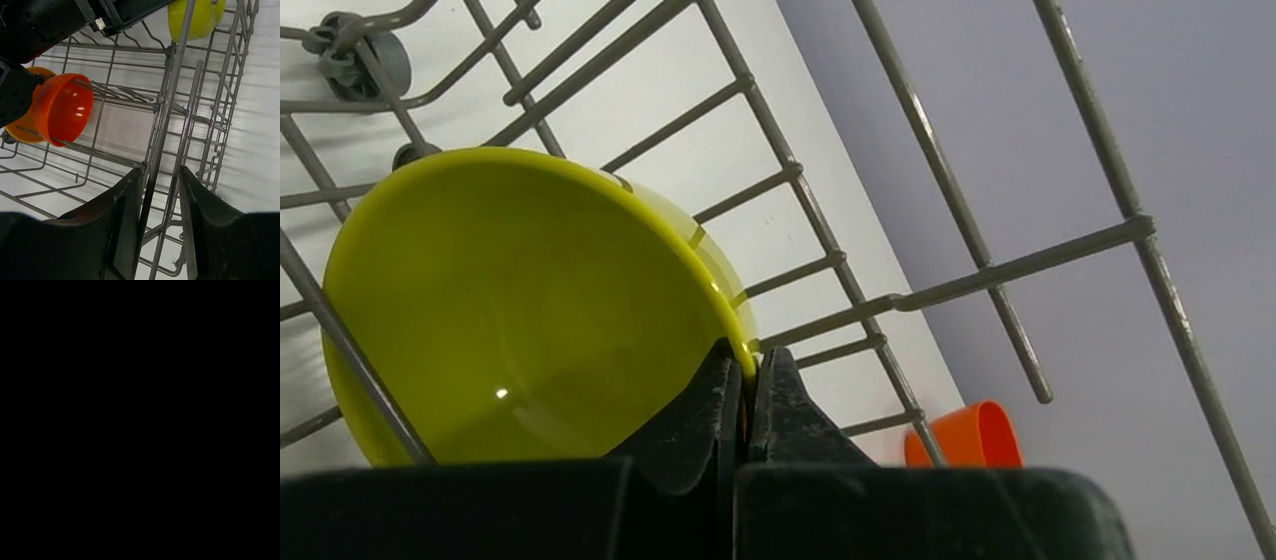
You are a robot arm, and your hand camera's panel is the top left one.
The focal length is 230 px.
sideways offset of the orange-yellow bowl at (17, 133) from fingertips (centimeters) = left 23.0
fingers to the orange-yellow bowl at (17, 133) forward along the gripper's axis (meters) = 0.159
